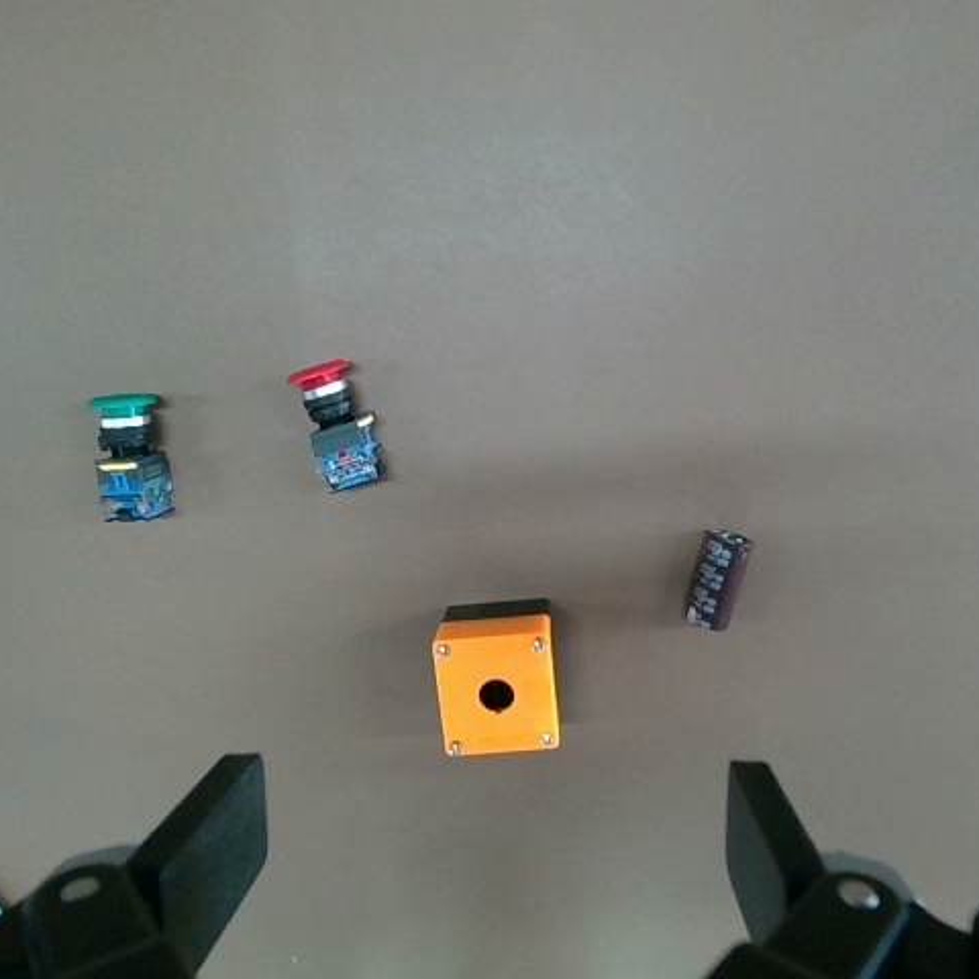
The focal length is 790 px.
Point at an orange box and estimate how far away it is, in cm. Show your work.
Pixel: (494, 663)
Endpoints: (489, 604), (500, 751)
Apparent size = sqrt((500 - 489)**2 + (751 - 604)**2) = 147 px
True size ~ 9.3 cm
Distance from the camera = focal length * true size / apparent size = 790 * 9.3 / 147 = 50.0 cm
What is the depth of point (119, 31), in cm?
46.1
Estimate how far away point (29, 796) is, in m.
0.571
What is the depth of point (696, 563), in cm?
53.0
